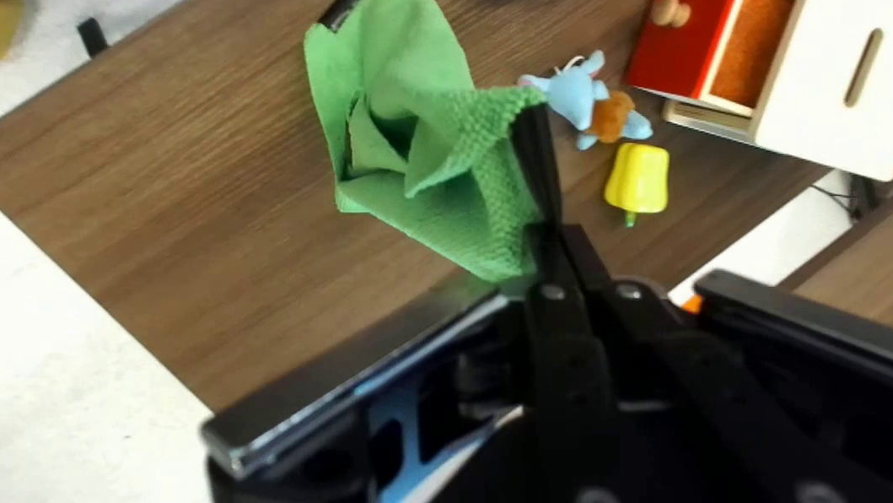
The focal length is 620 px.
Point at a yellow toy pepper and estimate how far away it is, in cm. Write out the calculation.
Location: (636, 192)
Edges: (607, 184), (666, 186)
Size in pixels = sqrt((666 - 607)^2 + (186 - 184)^2) = 59 px
Actual size: about 4.8 cm
Distance = focal length * actual size / size in pixels = 620 * 4.8 / 59 = 50.4 cm
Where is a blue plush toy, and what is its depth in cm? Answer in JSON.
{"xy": [572, 88], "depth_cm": 46.8}
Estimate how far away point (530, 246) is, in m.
0.163
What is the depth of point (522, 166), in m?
0.165
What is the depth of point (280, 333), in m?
0.487
